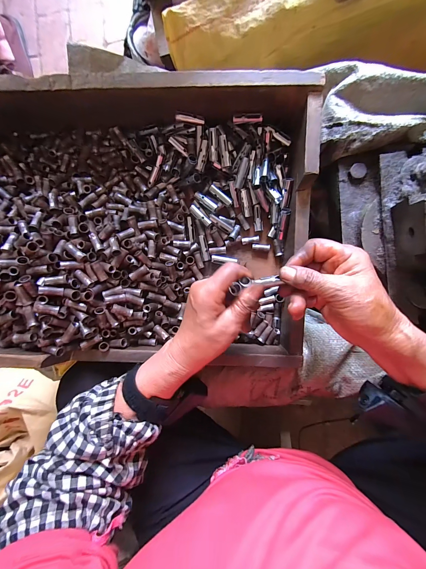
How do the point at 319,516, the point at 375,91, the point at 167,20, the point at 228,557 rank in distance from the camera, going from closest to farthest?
the point at 228,557 → the point at 319,516 → the point at 375,91 → the point at 167,20

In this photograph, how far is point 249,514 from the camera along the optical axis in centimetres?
25.2

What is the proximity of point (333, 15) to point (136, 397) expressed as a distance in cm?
61.2

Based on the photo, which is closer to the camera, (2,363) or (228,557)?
(228,557)

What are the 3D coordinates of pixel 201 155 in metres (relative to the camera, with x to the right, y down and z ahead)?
(-0.015, -0.168, 0.316)

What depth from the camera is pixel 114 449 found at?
0.25m

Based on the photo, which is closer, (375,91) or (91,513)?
(91,513)

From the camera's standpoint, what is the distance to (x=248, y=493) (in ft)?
0.91

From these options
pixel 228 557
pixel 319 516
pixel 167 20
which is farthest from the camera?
pixel 167 20

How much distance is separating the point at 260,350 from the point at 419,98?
34.9 cm

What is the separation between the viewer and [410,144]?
28.7 centimetres

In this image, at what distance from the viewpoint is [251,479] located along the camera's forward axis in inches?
11.61

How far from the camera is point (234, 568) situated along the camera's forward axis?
20.7 centimetres

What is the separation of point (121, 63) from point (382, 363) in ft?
1.71

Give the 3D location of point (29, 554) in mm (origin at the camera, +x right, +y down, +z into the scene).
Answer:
(-158, 232, 209)

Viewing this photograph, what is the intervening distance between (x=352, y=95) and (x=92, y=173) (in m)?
0.35

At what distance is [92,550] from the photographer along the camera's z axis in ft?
0.73

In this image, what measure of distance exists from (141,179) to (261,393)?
36.5 centimetres

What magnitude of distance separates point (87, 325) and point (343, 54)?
1.956ft

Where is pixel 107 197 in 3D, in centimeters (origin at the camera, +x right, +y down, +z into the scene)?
(-14.5, -11.9, 33.4)

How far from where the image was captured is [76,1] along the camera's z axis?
79.3 cm

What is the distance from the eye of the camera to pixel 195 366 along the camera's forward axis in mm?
256

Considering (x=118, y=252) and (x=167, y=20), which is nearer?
(x=118, y=252)
